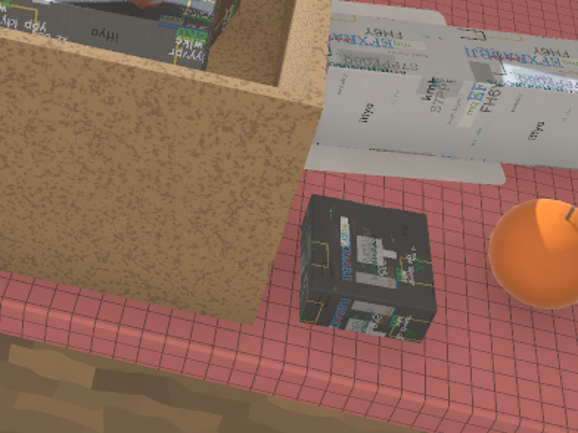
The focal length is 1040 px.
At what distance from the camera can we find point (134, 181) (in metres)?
0.54

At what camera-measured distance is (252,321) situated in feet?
2.00

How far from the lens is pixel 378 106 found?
716mm

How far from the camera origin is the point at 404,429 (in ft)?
5.26

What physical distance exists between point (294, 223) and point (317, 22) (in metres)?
0.17

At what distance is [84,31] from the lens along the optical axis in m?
0.62

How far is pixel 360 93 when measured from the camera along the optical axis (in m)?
0.70

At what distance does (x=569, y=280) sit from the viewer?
63.5 cm

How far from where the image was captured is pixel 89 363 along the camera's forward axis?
5.084 ft

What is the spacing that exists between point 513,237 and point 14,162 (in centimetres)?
30.2

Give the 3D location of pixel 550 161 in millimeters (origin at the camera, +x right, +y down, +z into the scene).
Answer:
(188, -41, 771)

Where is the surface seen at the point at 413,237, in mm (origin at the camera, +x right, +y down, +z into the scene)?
(76, 13, 648)
